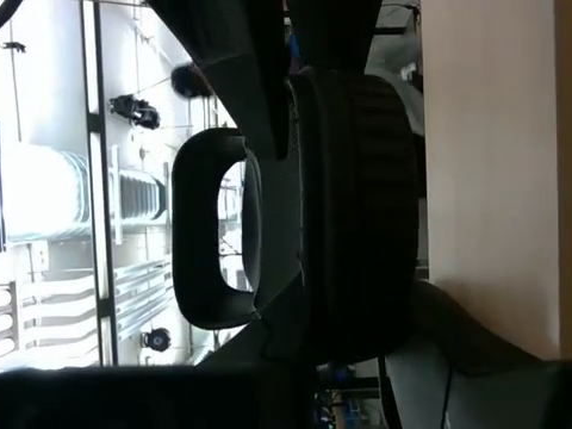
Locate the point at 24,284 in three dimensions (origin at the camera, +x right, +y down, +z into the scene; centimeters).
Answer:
(-184.3, 49.4, 282.9)

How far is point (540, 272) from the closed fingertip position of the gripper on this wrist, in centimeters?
14.3

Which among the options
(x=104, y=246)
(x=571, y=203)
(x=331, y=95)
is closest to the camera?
(x=331, y=95)

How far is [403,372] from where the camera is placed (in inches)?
2.89

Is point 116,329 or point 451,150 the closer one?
point 451,150

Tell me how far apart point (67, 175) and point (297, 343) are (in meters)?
2.887

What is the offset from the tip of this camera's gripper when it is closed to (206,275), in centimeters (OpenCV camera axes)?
(-5.9, 1.2, 9.7)

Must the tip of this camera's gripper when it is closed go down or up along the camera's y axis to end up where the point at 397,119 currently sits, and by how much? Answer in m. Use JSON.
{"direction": "up", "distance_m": 0.041}

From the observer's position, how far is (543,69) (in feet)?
0.604

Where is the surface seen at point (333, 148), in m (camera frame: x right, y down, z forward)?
(0.010, -0.014, 0.080)

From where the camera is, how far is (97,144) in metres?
2.606

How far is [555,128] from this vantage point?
17.6 cm

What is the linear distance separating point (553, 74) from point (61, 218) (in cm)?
287.3

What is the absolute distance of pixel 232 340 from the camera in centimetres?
6.6

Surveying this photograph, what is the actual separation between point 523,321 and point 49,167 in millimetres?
2764

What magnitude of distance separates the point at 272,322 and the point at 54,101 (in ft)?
10.206

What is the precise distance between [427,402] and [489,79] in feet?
0.786

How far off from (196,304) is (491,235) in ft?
0.619

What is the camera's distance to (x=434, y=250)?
0.355m

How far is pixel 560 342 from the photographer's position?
0.576ft

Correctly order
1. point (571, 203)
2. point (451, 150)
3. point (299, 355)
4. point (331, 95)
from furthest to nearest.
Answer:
point (451, 150) > point (571, 203) > point (331, 95) > point (299, 355)

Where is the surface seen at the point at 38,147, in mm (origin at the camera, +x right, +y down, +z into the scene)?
(-1520, -415, 2474)

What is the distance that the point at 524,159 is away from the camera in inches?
7.99

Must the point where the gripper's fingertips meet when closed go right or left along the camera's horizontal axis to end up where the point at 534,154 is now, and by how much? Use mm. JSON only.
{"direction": "right", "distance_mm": 113}

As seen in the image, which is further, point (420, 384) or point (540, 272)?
point (540, 272)

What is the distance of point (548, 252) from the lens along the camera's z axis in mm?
183

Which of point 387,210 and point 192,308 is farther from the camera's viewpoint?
point 192,308
